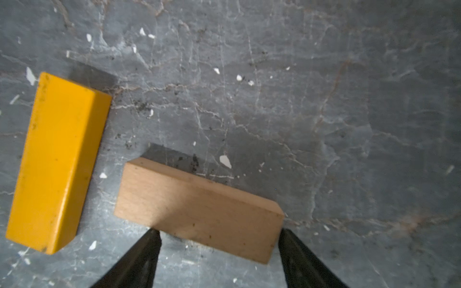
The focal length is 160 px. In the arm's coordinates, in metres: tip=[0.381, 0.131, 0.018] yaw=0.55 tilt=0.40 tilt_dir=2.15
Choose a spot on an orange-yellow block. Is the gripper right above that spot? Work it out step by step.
Orange-yellow block: at (57, 162)
Spot straight below the gripper: (223, 236)
Offset right in the picture ≈ -0.090 m
Offset up in the picture ≈ 0.041 m
Picture right, in the arm's axes = (cos(yaw), sin(yaw)) = (cos(0.55), sin(0.55)) = (0.853, 0.523)
Picture up, in the arm's axes = (-sin(yaw), cos(yaw)) = (-0.523, 0.853)
Move = offset right * picture right + offset up * picture up = -0.090 * (0.853, 0.523) + 0.041 * (-0.523, 0.853) = (-0.098, -0.012) m
Target = tip + move = (0.381, 0.131) + (-0.098, -0.012) = (0.283, 0.119) m
Length of the move = sqrt((-0.098)^2 + (-0.012)^2) = 0.099 m
Lined up (within 0.02 m)? 0.099 >= 0.02, so no
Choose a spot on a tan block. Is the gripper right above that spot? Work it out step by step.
Tan block: at (197, 212)
Spot straight below the gripper: (223, 236)
Offset right in the picture ≈ -0.014 m
Offset up in the picture ≈ 0.017 m
Picture right, in the arm's axes = (cos(yaw), sin(yaw)) = (cos(0.55), sin(0.55)) = (0.853, 0.523)
Picture up, in the arm's axes = (-sin(yaw), cos(yaw)) = (-0.523, 0.853)
Move = offset right * picture right + offset up * picture up = -0.014 * (0.853, 0.523) + 0.017 * (-0.523, 0.853) = (-0.021, 0.007) m
Target = tip + move = (0.381, 0.131) + (-0.021, 0.007) = (0.360, 0.138) m
Length of the move = sqrt((-0.021)^2 + 0.007^2) = 0.022 m
Lined up (within 0.02 m)? 0.022 >= 0.02, so no
